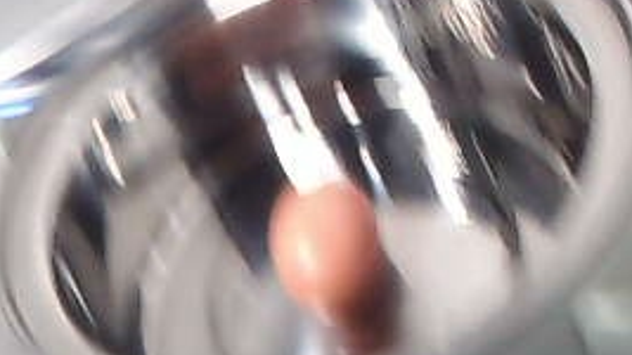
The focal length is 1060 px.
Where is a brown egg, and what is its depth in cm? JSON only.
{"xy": [323, 233], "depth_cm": 39.5}
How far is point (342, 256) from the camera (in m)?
0.395
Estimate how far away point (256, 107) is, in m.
0.449
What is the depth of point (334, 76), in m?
0.441
